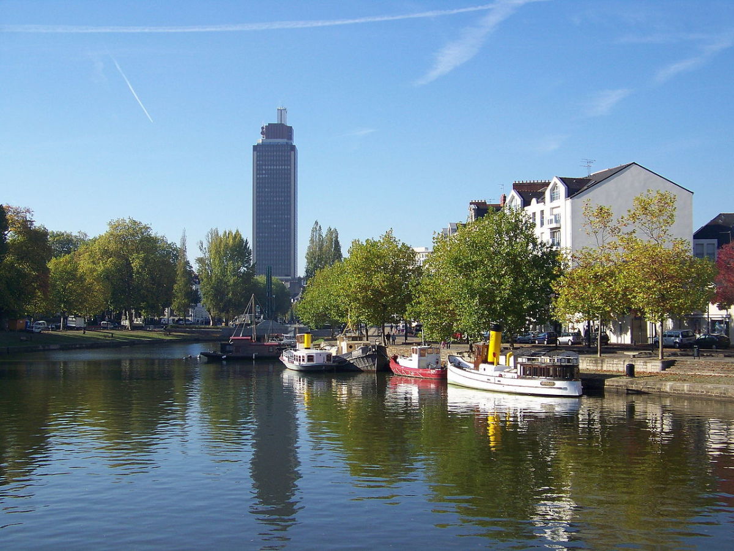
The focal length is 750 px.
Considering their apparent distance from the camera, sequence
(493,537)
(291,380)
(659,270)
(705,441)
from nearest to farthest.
(493,537), (705,441), (659,270), (291,380)

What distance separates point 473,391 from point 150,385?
27.5 meters

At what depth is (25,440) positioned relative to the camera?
36.5 metres

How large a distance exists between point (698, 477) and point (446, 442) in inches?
453

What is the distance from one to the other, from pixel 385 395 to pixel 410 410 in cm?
1052

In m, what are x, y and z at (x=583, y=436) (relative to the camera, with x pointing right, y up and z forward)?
(10.79, -8.02, 37.44)

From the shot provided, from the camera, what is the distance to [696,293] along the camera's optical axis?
2325 inches

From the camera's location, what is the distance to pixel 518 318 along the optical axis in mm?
71125

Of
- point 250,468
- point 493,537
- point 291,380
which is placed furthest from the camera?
point 291,380

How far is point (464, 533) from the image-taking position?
21.6 meters

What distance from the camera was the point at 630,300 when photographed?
208ft

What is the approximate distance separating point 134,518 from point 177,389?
39.0 metres

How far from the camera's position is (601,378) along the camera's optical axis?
59281mm

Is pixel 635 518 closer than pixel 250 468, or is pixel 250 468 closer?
pixel 635 518

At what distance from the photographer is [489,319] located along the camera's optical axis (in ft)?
231

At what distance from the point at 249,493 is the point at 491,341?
40866 mm

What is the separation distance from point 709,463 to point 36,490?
26093 millimetres

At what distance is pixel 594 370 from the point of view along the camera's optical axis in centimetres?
6200

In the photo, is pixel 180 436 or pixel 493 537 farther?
pixel 180 436

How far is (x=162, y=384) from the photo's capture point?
65250 mm

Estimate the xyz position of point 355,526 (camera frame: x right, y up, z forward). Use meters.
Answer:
(-0.35, -7.43, 22.31)

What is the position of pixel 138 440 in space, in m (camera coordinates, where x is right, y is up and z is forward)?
(-11.16, -8.05, 36.75)

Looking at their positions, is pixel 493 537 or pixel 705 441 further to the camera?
pixel 705 441
